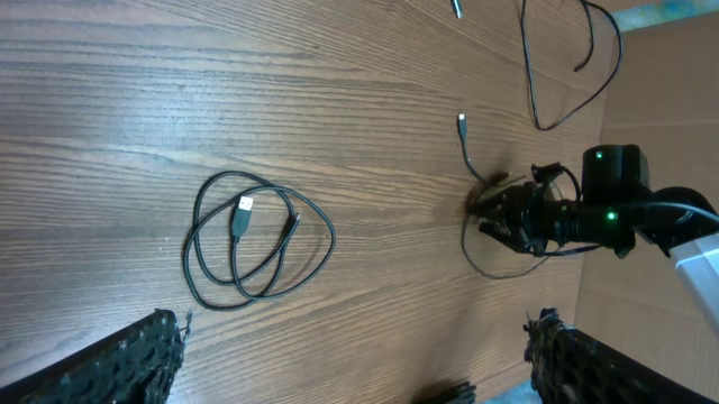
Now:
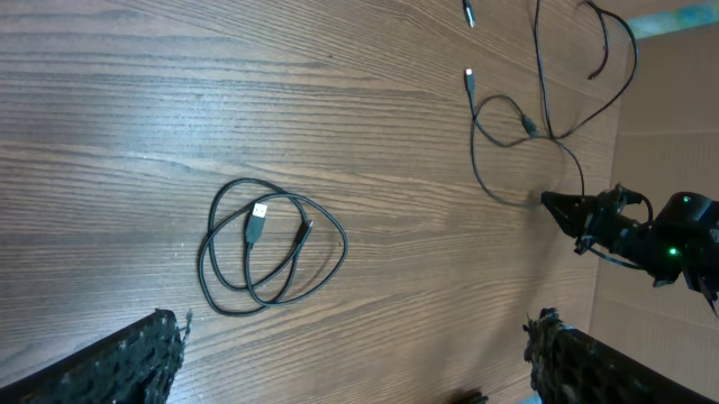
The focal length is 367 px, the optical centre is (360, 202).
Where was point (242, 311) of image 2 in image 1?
[229, 305]
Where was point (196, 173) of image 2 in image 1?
[179, 166]
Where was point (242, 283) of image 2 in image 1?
[228, 277]
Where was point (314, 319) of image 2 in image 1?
[302, 312]
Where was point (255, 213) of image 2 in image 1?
[241, 206]
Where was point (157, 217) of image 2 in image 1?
[140, 211]
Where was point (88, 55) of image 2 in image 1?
[63, 44]
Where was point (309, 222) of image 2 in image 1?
[296, 215]
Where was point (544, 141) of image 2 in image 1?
[530, 133]
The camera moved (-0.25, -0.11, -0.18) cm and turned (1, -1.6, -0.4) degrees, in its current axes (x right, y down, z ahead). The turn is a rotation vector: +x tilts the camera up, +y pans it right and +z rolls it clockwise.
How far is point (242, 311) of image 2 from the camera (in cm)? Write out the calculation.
In image 1: (229, 305)
Lens distortion: small
Without the rotation = (229, 305) rotated by (-1, 1.6, 0.4) degrees = (239, 310)
Shift in x = 239 - 242 = -3 px, too small to triangulate
Depth ~ 39.0 cm
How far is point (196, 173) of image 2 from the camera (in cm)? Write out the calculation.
In image 1: (179, 166)
Lens distortion: small
Without the rotation = (179, 166) rotated by (-1, 1.6, 0.4) degrees = (192, 172)
Shift in x = 192 - 196 = -4 px, too small to triangulate
Depth ~ 35.0 cm
